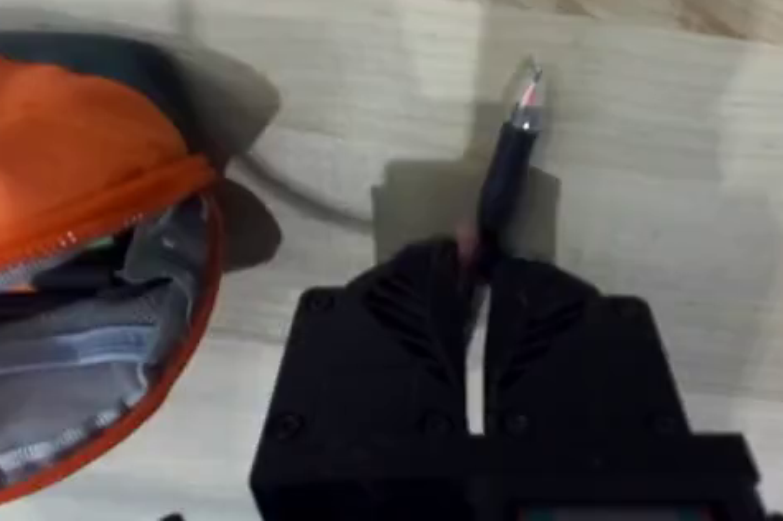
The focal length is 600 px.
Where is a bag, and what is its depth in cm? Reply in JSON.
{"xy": [79, 223], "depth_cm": 12.0}
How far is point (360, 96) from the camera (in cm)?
18.0
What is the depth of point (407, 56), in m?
0.174
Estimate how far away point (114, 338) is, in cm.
16.8
